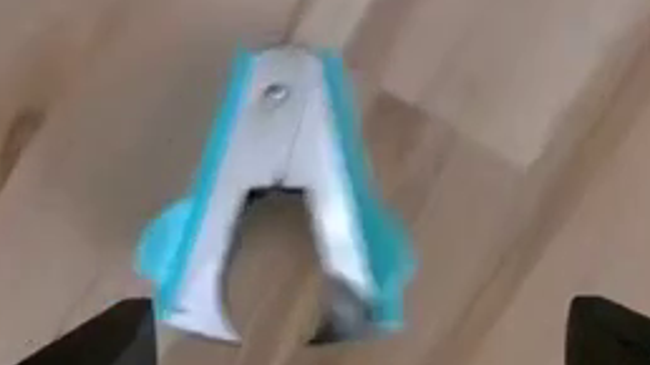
**distance from camera to the spot at (364,127)?**
approximately 16.1 cm

**Depth to the spot at (127,237), please.**
approximately 15.8 cm

**How far does the camera sit from the spot at (419,59)?**
approximately 16.1 cm

**depth from camera for the spot at (613,127)**
approximately 16.2 cm

**From the camera, how far is the spot at (275,305)?**
approximately 15.9 cm

